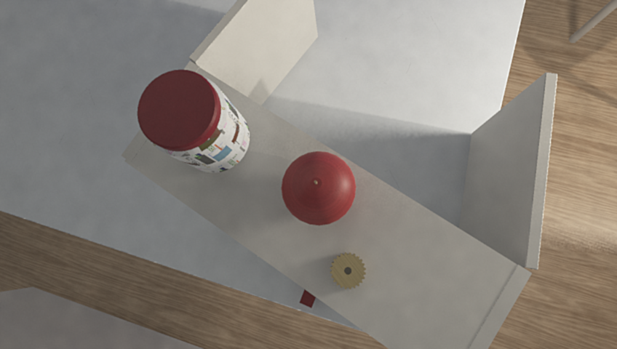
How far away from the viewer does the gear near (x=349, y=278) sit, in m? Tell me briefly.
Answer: Maybe 0.424 meters.
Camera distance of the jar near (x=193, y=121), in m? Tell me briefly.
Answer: 0.356 meters from the camera.
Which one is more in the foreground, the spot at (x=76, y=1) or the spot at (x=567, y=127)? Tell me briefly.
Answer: Closer: the spot at (x=76, y=1)
